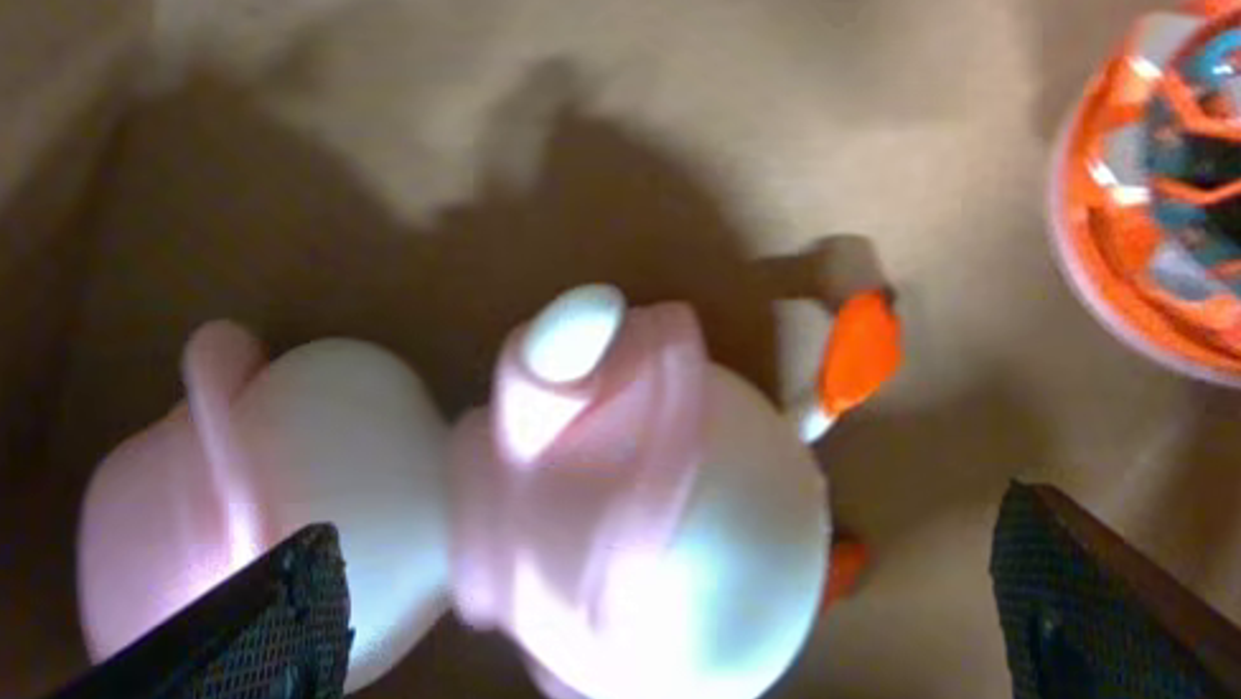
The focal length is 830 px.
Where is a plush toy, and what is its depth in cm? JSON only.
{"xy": [603, 519], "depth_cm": 11.5}
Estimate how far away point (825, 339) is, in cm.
14.2
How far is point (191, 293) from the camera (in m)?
0.147
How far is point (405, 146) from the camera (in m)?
0.135
